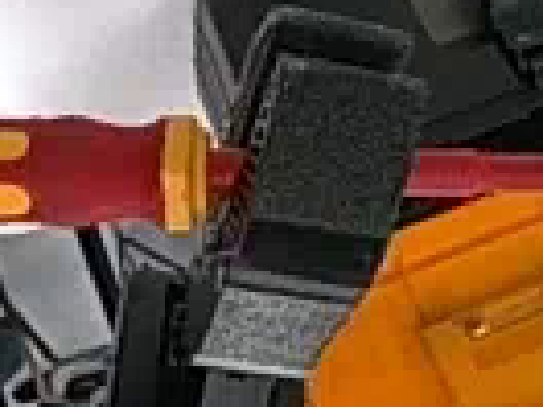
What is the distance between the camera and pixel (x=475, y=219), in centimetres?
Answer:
It's 68.7 centimetres away.
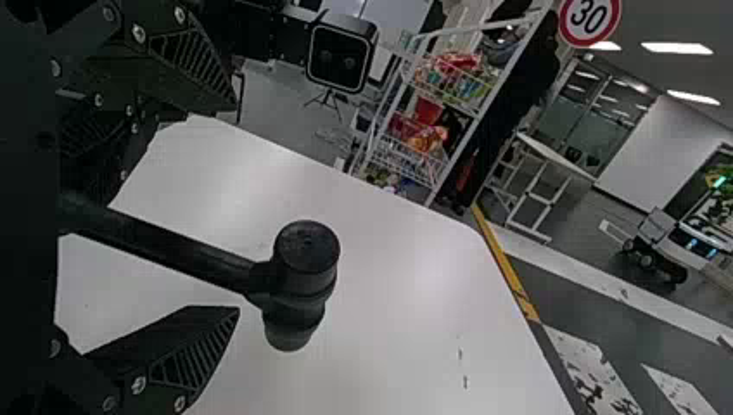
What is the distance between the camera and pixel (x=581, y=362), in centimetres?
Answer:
It's 197.3 centimetres away.
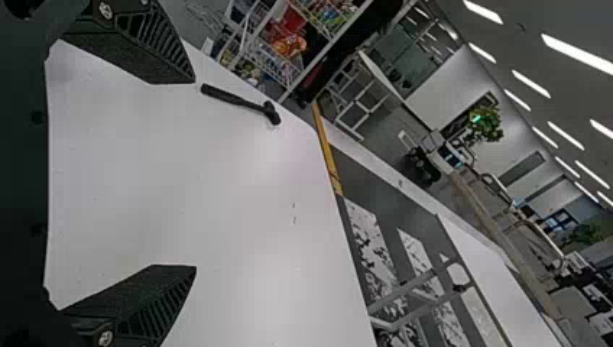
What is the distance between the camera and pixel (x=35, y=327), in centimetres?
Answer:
It's 8.4 centimetres away.
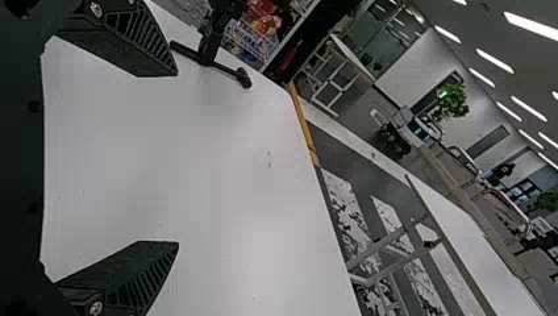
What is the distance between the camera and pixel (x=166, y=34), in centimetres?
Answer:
It's 63.8 centimetres away.
